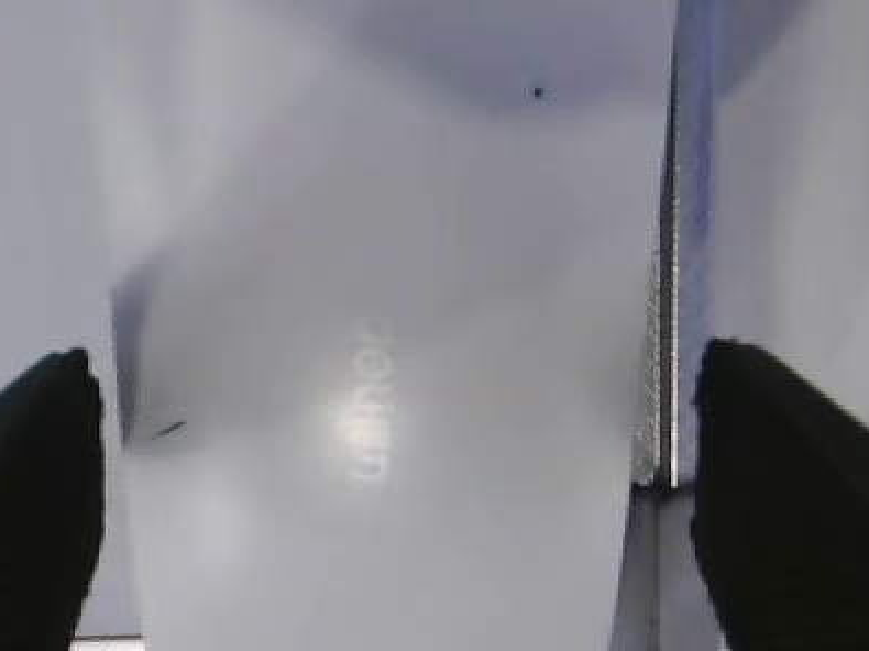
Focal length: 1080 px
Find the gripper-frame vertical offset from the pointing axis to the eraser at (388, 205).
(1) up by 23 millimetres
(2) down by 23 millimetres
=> (1)
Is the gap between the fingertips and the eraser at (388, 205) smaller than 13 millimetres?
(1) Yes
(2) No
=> (2)
